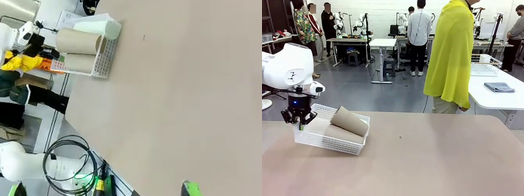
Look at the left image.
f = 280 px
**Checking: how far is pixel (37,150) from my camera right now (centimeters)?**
432.5 centimeters

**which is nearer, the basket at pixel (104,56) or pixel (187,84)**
Pixel (187,84)

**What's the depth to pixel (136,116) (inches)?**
26.7 inches

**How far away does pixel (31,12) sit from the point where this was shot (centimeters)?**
415.6 centimeters

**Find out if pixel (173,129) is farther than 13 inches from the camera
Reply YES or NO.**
YES

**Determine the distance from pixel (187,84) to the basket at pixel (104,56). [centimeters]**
41.7 centimeters

